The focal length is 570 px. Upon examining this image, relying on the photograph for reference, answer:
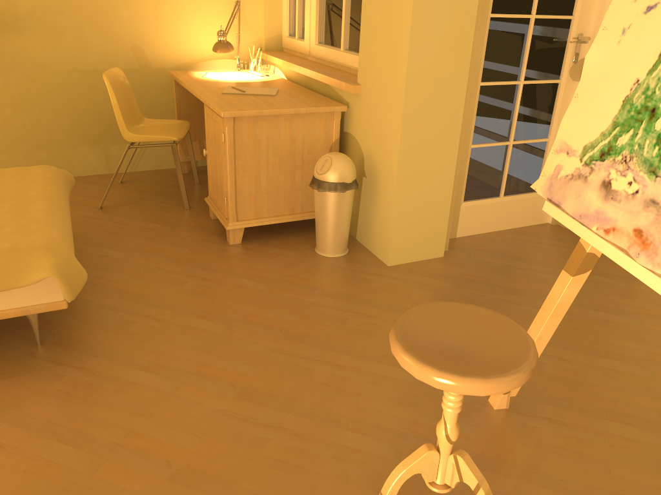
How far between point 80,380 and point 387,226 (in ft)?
5.13

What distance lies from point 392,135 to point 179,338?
4.39 ft

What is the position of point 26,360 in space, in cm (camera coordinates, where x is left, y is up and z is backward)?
(111, -42, -210)

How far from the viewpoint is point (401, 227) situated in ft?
9.40

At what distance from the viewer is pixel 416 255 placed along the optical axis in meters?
2.98

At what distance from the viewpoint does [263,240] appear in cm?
316

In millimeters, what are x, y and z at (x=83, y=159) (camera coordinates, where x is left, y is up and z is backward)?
(1725, 615, -3999)

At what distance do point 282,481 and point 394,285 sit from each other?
129 centimetres

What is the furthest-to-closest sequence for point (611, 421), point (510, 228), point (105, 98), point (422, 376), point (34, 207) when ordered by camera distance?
point (105, 98) > point (510, 228) > point (34, 207) > point (611, 421) > point (422, 376)

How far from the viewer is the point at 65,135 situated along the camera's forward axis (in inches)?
153

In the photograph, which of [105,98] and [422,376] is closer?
[422,376]

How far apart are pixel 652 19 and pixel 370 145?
5.25ft

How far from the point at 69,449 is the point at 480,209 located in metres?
2.43

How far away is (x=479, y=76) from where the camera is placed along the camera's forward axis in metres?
2.92

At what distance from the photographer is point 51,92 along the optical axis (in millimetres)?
3752

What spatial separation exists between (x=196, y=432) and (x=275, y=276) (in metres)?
1.08

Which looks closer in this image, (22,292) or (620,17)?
(620,17)

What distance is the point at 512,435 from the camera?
1849 millimetres

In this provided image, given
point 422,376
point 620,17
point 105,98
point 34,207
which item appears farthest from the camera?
point 105,98

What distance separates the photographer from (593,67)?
1619 millimetres

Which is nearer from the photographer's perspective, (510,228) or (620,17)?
(620,17)

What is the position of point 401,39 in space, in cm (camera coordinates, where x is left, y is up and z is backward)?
(-31, 92, -252)

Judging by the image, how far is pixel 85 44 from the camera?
147 inches
